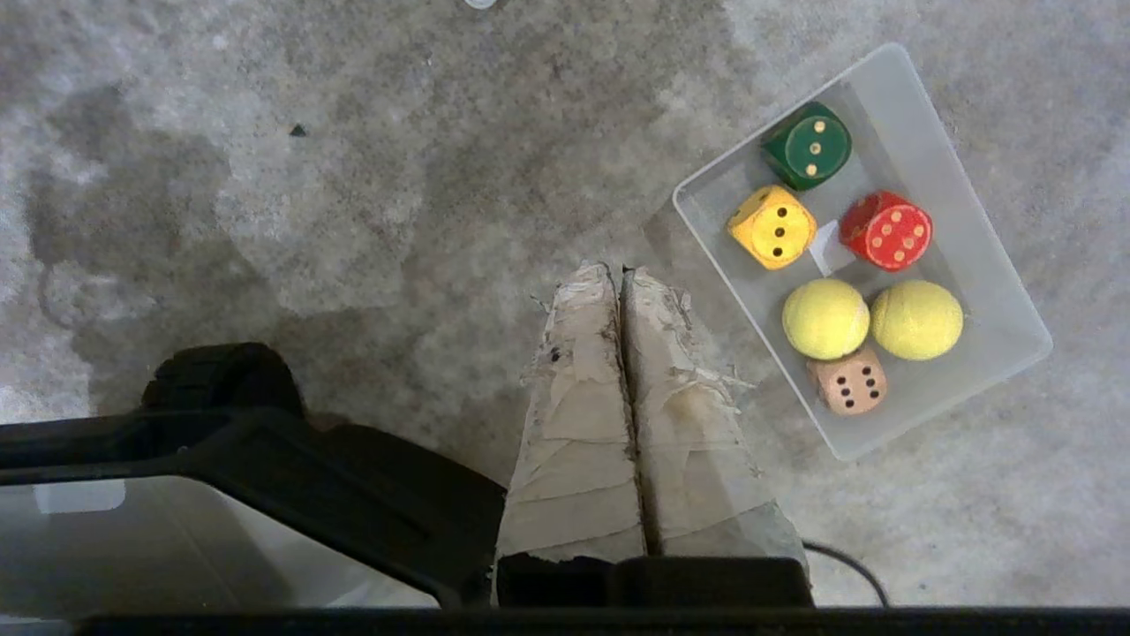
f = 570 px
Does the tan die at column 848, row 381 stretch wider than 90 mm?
No

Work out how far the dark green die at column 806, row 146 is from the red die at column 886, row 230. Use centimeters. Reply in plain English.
The distance of the dark green die at column 806, row 146 from the red die at column 886, row 230 is about 9.2 cm.

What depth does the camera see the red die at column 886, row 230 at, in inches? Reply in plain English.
From the viewpoint of this photo, the red die at column 886, row 230 is 16.7 in away.

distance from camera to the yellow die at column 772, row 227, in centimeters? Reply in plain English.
The distance between the lens and the yellow die at column 772, row 227 is 41.9 cm.

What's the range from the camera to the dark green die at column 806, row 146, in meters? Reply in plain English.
The dark green die at column 806, row 146 appears at a camera distance of 0.402 m.

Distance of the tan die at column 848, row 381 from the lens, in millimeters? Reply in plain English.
Relative to the camera, the tan die at column 848, row 381 sits at a depth of 458 mm.

